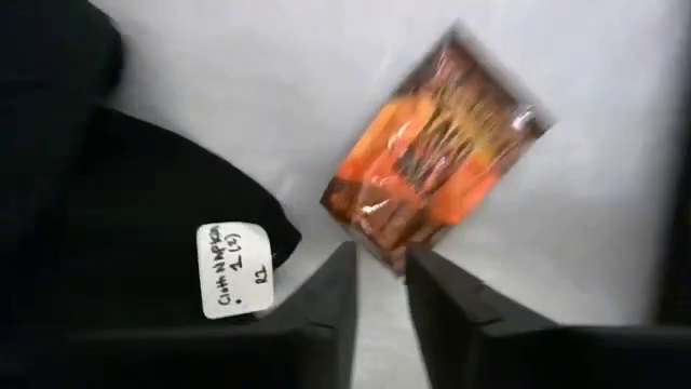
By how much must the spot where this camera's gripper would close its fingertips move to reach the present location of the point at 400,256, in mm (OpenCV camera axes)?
(15, 13, 74)

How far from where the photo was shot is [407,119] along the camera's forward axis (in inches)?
7.64

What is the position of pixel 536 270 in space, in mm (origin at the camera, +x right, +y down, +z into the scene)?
(116, 47, 219)

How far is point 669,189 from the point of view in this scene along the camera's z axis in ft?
0.724

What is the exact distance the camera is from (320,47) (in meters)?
0.196

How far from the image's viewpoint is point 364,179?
0.182 meters

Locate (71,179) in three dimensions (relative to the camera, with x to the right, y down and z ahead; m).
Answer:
(-0.124, -0.007, 0.154)

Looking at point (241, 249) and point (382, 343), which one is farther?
point (382, 343)

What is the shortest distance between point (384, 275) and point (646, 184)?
175mm

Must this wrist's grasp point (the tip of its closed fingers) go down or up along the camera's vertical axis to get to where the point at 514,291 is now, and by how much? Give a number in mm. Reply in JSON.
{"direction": "down", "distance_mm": 42}

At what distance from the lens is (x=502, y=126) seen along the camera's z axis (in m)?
0.205

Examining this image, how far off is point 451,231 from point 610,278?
111 mm

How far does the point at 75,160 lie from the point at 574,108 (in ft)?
0.874

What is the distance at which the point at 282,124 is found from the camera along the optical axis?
0.651 feet

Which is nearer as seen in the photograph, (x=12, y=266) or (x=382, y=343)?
(x=12, y=266)

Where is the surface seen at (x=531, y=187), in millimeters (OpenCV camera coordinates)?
(110, -5, 214)

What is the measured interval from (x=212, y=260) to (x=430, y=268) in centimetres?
13.1

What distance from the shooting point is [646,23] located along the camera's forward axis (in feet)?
0.688

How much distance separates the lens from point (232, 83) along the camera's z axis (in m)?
0.194

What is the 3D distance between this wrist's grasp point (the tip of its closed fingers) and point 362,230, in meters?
0.071

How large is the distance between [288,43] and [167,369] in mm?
190

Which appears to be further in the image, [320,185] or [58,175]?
[320,185]

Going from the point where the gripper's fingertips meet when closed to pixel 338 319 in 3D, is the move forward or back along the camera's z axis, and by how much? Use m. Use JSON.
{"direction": "back", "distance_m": 0.048}

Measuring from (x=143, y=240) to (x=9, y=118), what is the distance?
0.071 metres

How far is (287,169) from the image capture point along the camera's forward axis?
7.91 inches
